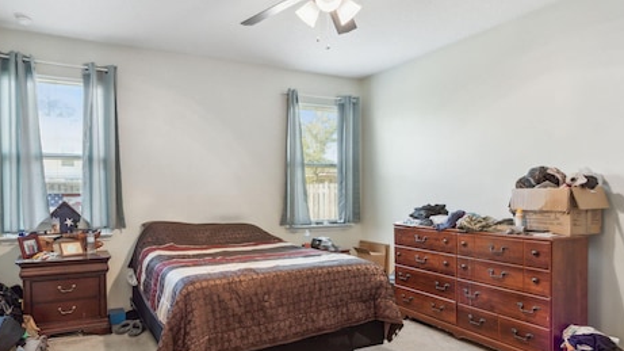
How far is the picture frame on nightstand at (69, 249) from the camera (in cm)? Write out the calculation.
Edge pixels: (58, 249), (83, 247)
Real size ~ 23.2 cm
Size in the image = sqrt((83 - 58)**2 + (249 - 247)**2) = 25 px
Focal length ~ 400 px
Depth = focal length * real size / size in the image = 400 * 23.2 / 25 = 371.2 cm
